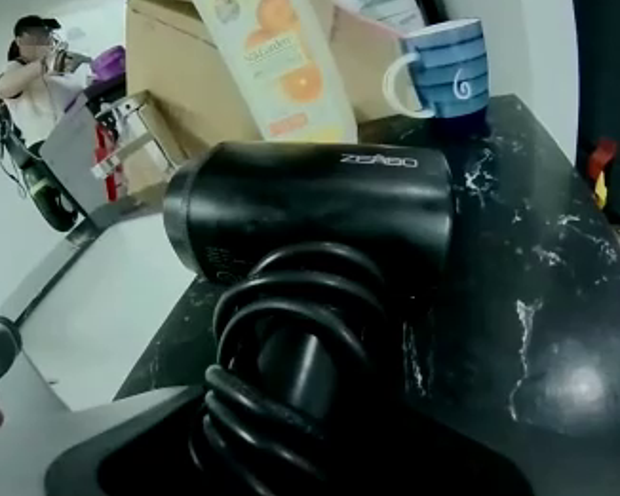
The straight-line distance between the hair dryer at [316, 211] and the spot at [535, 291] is 0.112 m.
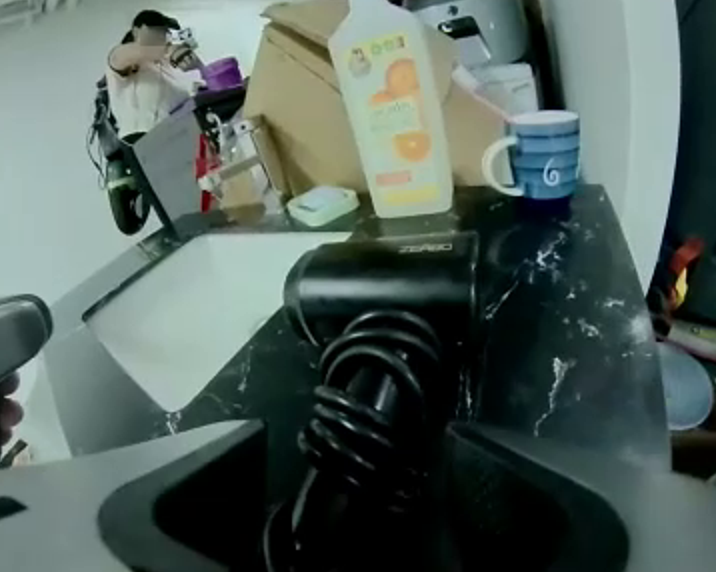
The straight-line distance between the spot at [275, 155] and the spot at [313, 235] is 0.200 m.
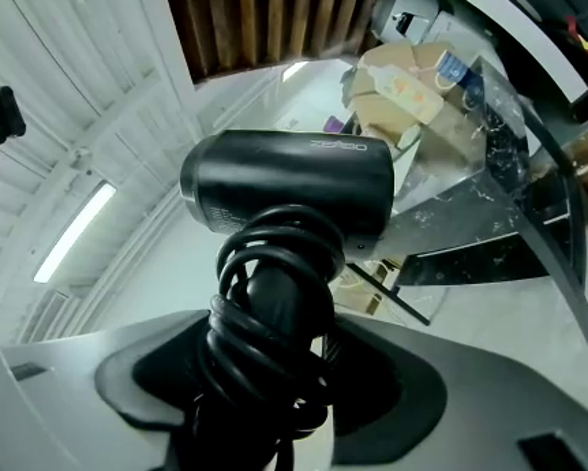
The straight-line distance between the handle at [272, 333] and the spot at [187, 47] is 2.403 m.
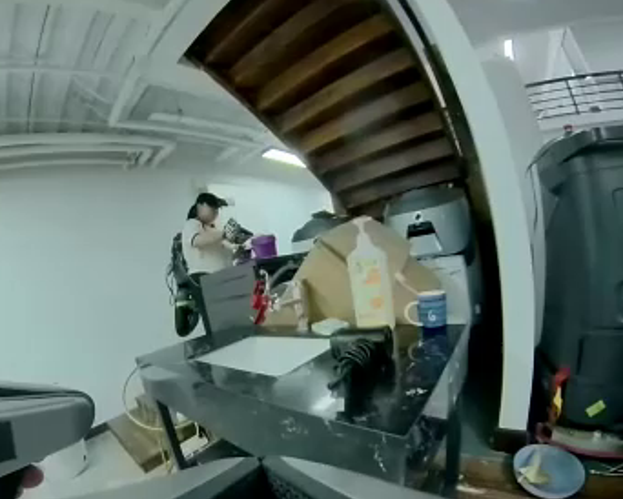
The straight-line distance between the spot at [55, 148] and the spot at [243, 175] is 2.358 m.
